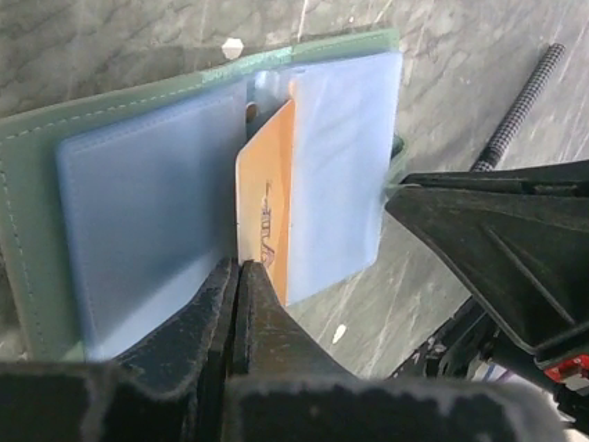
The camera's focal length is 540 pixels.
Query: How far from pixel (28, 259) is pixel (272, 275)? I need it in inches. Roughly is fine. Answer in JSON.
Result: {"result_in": 3}
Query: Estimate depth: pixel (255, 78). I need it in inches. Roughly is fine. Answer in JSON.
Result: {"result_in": 6}
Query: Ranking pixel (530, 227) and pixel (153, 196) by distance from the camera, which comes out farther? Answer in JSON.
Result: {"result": "pixel (530, 227)"}
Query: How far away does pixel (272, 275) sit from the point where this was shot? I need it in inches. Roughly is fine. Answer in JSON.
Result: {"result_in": 7}
